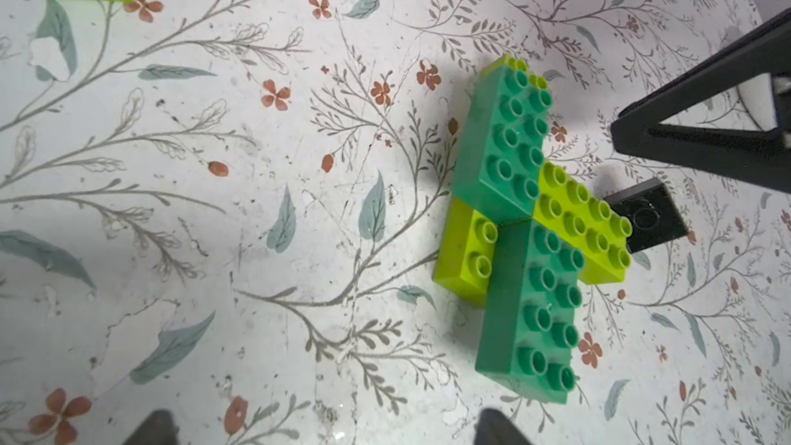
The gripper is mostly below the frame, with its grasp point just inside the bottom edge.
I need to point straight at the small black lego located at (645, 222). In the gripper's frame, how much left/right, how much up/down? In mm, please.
It's 189 mm to the right and 49 mm down.
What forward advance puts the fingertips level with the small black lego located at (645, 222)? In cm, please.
About 16.1 cm, forward only.
